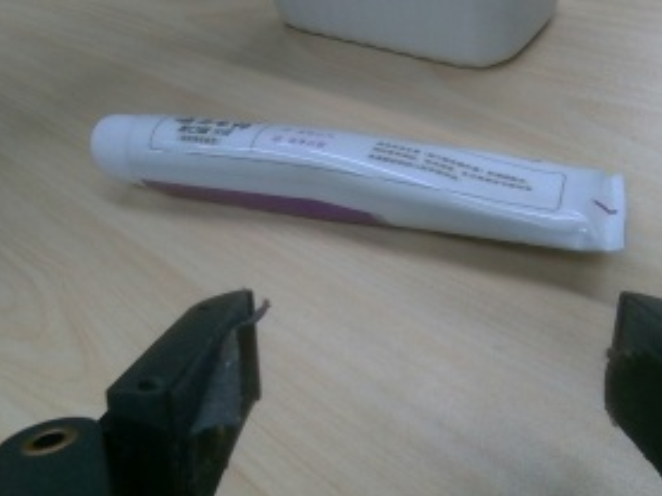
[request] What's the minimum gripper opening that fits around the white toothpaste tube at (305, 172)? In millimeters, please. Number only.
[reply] 28
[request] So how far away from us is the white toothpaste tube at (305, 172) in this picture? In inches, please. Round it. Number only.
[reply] 7
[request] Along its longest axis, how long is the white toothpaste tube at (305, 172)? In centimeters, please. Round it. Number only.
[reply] 20
